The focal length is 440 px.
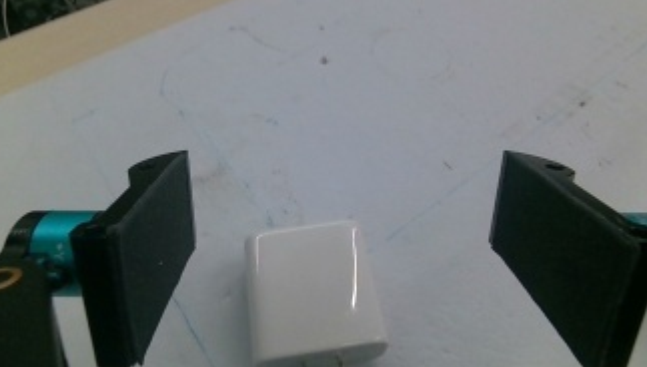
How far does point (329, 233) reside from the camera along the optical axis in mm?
170

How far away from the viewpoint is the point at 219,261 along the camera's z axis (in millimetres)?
192

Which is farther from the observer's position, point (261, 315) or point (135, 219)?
point (261, 315)

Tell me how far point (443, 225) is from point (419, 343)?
0.056m

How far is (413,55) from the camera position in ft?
0.895

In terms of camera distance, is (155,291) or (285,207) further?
(285,207)

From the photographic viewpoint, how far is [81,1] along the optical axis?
1416 mm

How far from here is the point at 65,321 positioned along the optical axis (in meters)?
0.176

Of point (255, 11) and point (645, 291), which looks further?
point (255, 11)

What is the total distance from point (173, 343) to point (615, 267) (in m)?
0.155

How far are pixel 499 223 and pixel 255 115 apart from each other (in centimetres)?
16.6

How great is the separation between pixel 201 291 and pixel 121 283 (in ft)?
0.399

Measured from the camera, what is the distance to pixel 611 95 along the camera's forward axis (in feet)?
0.837

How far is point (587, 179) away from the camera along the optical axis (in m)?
0.221

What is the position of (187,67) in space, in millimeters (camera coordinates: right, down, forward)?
(-84, -72, 264)

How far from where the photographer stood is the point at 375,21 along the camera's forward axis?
29.2cm

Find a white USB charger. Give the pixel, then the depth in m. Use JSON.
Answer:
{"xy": [313, 293], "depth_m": 0.157}

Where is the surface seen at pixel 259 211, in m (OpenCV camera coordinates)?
(-0.031, 0.013, 0.207)
